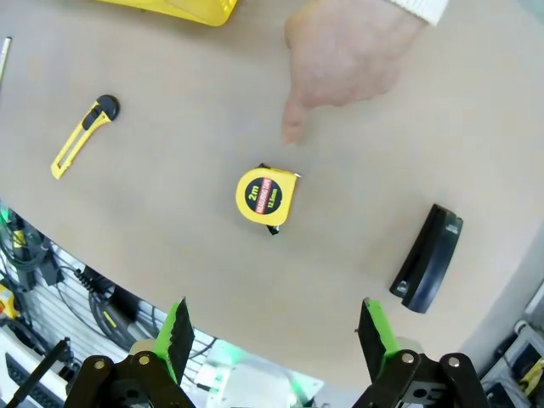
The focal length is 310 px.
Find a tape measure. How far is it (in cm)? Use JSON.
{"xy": [265, 190], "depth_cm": 31.2}
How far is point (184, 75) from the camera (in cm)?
31.0
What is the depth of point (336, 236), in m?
0.341
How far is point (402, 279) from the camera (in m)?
0.336
